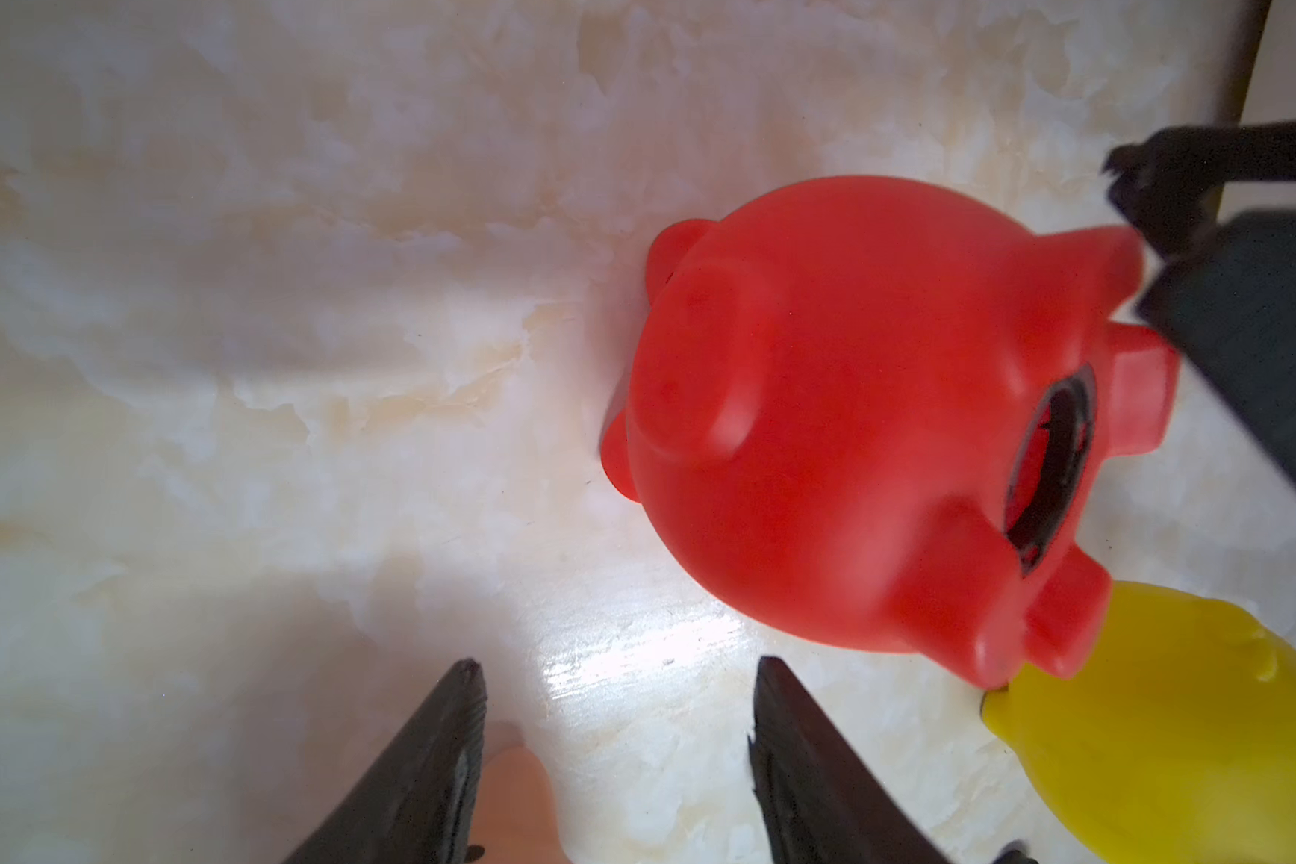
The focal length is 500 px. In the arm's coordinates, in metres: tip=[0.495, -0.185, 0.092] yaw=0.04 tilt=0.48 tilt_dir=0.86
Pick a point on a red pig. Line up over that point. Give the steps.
Red pig: pixel (888, 390)
Where the gripper would land: (536, 541)
Error right in the picture ≈ 0.043 m
Error up in the picture ≈ 0.053 m
Picture right, in the arm's axes = (cos(yaw), sin(yaw)) = (cos(0.04), sin(0.04)) = (0.999, 0.040)
Picture up, in the arm's axes = (-sin(yaw), cos(yaw)) = (-0.040, 0.999)
Move = error right * picture right + error up * picture up = 0.043 * (0.999, 0.040) + 0.053 * (-0.040, 0.999) = (0.041, 0.055) m
New position = tip + move = (0.495, -0.185) + (0.041, 0.055) = (0.536, -0.130) m
Length of the move = sqrt(0.041^2 + 0.055^2) = 0.069 m
Already lined up (within 0.02 m)? 0.069 >= 0.02, so no
